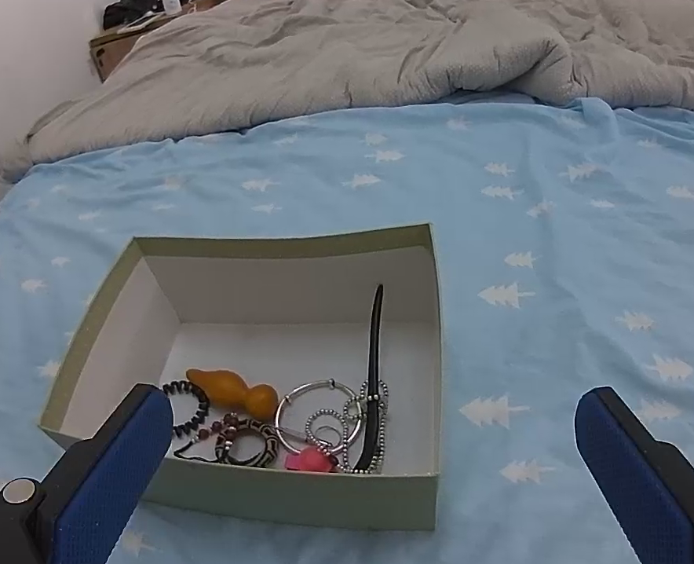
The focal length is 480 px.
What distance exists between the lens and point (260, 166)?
0.61 m

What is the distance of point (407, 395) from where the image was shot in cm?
35.3

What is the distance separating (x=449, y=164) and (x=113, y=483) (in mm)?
531

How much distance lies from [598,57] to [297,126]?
0.47 meters

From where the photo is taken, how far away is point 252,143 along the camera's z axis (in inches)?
25.92

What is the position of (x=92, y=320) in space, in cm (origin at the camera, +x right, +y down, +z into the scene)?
(-18.3, 3.0, 31.2)

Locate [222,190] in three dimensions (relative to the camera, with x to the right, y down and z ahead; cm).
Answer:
(-15.6, -11.3, 58.3)

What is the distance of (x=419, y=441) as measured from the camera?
0.33 meters

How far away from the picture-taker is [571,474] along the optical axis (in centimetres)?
28.5

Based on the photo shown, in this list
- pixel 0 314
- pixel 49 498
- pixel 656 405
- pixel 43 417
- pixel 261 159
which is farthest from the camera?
pixel 261 159

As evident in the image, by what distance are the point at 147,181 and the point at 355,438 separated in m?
0.48

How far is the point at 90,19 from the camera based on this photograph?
55.31 inches

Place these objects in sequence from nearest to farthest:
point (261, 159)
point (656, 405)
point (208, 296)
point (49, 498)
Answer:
point (49, 498), point (656, 405), point (208, 296), point (261, 159)

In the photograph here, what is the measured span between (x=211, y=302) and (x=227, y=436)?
120mm

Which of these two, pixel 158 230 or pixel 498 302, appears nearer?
pixel 498 302

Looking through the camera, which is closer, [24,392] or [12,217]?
[24,392]

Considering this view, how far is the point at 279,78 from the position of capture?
2.363 ft

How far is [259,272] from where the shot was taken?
36.4cm

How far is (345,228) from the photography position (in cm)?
50.4

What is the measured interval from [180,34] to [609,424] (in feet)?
4.01

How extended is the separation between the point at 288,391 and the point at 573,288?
25.6cm

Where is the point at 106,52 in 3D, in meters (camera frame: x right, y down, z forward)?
(-0.874, -0.803, 1.431)

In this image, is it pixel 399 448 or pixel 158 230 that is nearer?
pixel 399 448
